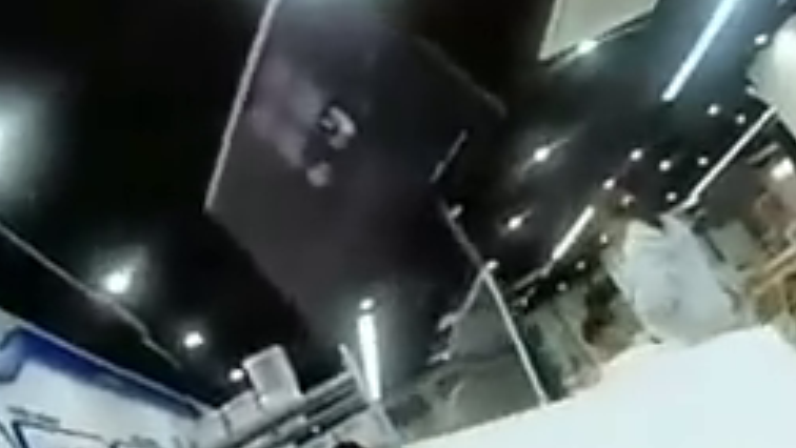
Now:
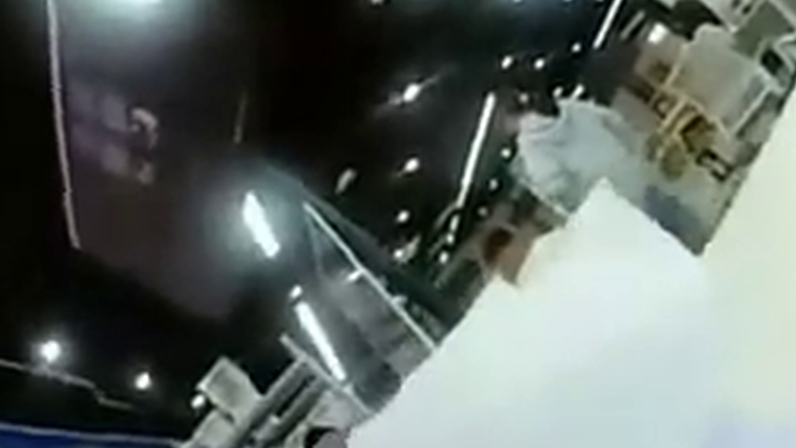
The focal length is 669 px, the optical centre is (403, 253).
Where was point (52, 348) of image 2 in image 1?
[119, 281]
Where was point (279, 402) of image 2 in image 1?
[315, 404]
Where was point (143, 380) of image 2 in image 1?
[194, 339]
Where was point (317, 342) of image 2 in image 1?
[367, 359]
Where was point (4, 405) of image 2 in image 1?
[51, 315]
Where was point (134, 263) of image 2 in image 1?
[269, 249]
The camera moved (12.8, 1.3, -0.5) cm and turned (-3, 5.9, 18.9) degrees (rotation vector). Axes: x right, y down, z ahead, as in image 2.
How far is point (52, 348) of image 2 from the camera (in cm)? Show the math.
Same point in image 1: (119, 281)
Lens distortion: too large to triangulate
Estimated depth ≈ 346.8 cm
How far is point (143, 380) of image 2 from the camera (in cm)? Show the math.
Same point in image 1: (194, 339)
Lens distortion: too large to triangulate
Estimated depth ≈ 447.2 cm
